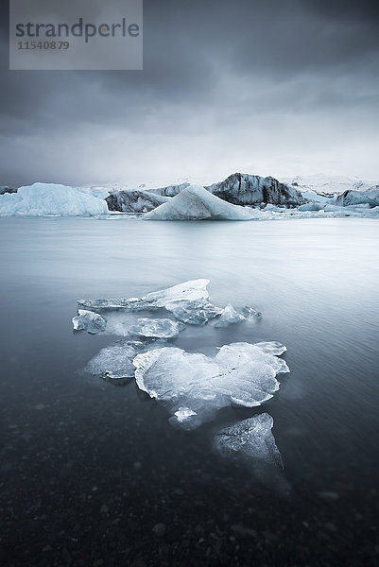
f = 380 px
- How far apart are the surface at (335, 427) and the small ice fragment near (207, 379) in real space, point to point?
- 0.67 meters
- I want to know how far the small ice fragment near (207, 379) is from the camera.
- 1.98 meters
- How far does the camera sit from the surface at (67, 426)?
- 1.84 meters
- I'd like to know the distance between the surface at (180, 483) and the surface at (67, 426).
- 0.61 meters
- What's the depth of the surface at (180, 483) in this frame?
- 1.75 meters
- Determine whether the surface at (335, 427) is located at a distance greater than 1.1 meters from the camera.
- yes
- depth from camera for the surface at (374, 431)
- 1.84 meters
